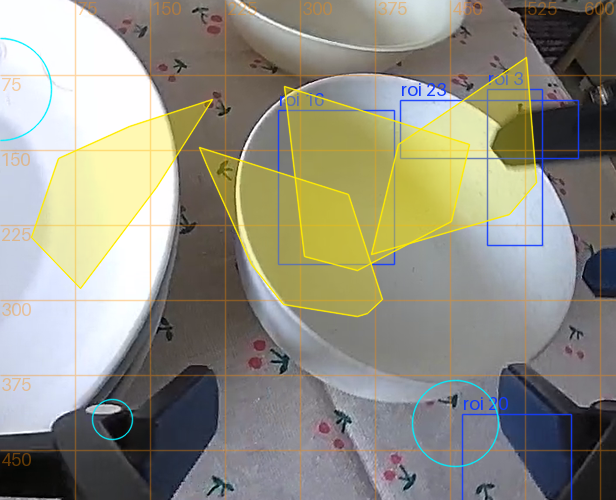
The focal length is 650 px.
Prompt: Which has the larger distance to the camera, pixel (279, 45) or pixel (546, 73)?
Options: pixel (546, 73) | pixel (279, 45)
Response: pixel (546, 73)

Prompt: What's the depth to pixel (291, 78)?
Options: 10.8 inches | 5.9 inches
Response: 10.8 inches

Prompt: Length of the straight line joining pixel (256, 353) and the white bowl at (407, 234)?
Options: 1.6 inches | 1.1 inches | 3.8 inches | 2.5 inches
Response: 2.5 inches

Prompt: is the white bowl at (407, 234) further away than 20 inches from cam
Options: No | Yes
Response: No

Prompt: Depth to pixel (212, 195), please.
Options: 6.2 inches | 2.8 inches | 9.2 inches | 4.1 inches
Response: 9.2 inches

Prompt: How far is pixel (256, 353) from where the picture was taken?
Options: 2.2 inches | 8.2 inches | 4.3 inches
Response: 8.2 inches

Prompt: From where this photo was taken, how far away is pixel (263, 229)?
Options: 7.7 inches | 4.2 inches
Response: 7.7 inches

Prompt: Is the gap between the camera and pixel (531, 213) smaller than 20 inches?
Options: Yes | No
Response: Yes

